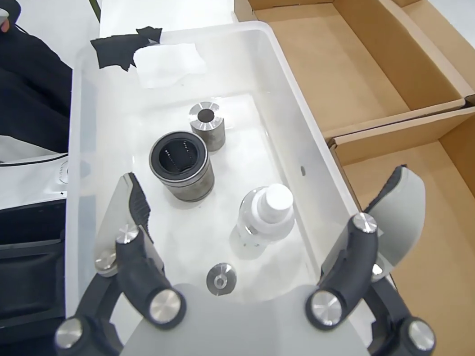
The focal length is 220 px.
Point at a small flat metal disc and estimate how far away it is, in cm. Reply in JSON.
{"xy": [221, 278], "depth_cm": 17.4}
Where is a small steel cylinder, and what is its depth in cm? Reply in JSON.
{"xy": [207, 124], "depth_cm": 22.9}
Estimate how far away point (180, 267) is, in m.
0.217
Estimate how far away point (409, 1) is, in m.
0.446
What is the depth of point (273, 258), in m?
0.226
